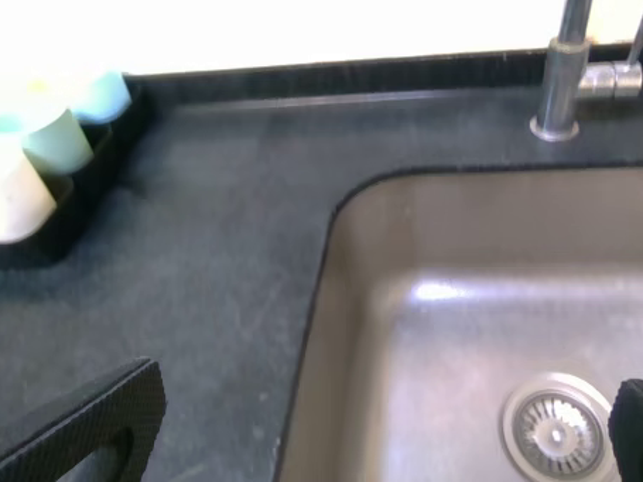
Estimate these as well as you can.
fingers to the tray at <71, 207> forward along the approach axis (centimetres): 27
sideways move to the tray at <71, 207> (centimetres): left: 30
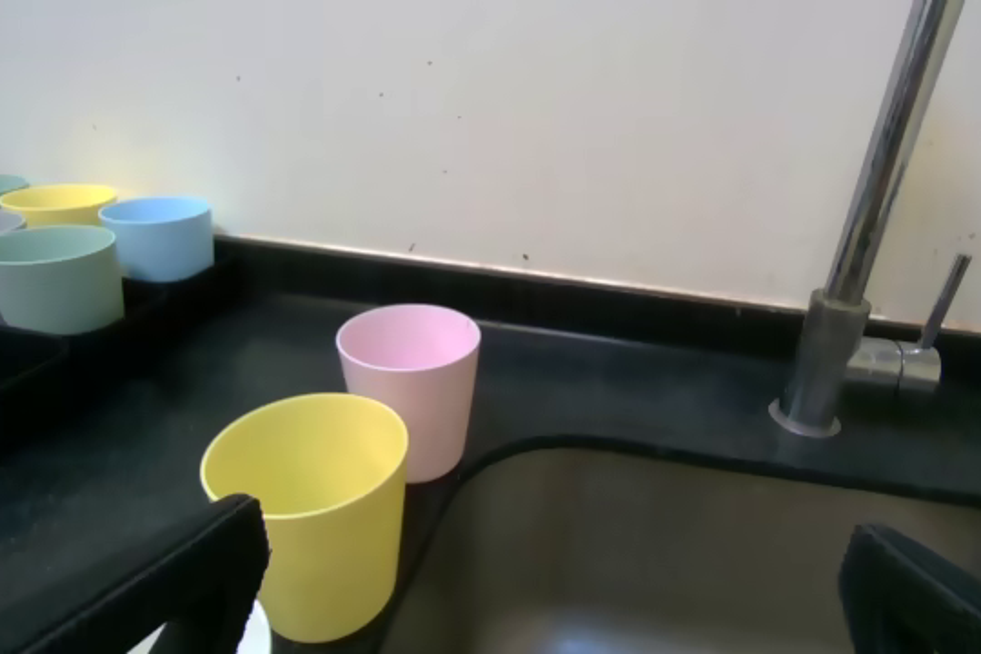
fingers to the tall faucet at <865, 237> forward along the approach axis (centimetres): 25
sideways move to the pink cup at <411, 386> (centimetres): left: 8
